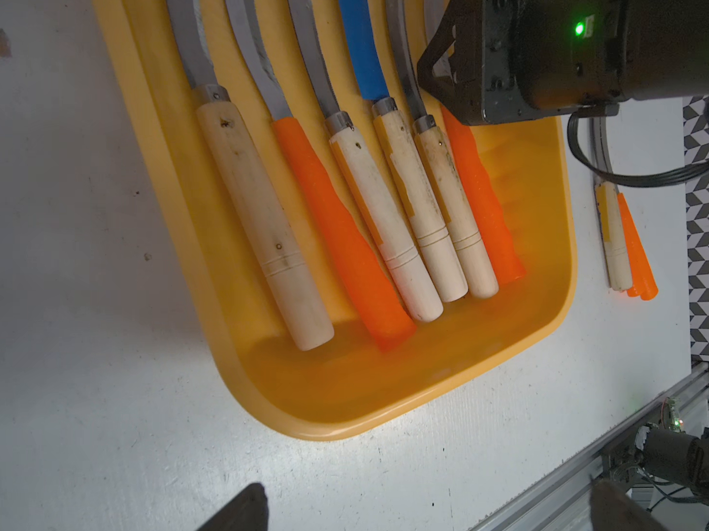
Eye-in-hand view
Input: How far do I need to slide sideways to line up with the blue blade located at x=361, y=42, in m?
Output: It's 0.028m to the left.
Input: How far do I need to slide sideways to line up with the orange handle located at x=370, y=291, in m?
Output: It's 0.021m to the left.
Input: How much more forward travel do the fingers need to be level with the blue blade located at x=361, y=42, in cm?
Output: Approx. 20.0cm.
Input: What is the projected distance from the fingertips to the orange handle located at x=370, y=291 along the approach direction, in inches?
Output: Roughly 5.1in ahead of the tips.
